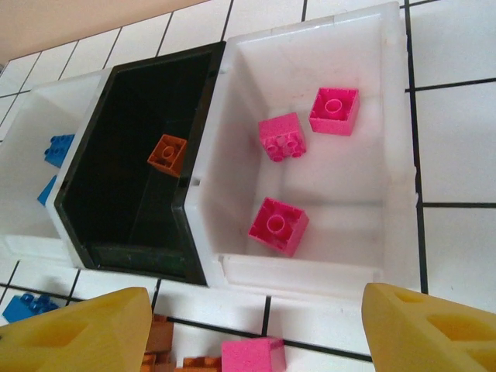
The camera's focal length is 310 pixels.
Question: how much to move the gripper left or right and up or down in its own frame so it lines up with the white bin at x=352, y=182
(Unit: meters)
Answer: 0.076 right, 0.026 down

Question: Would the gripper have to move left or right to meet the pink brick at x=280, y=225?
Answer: right

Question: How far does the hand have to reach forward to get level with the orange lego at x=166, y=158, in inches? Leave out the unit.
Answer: 7.8

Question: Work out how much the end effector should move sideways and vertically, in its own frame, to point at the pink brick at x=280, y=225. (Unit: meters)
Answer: 0.021 right, 0.049 down

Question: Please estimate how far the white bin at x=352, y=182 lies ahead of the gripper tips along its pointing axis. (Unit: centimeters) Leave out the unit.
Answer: 14.1

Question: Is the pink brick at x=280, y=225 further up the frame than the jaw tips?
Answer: yes

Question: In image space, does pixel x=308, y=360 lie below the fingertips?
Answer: yes

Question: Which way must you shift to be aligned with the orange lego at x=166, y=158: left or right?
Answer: left

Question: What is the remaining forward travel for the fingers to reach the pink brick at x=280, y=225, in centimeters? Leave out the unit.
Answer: 11.8

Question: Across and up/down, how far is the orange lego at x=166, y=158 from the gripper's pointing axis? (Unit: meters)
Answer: 0.078 left, 0.029 down

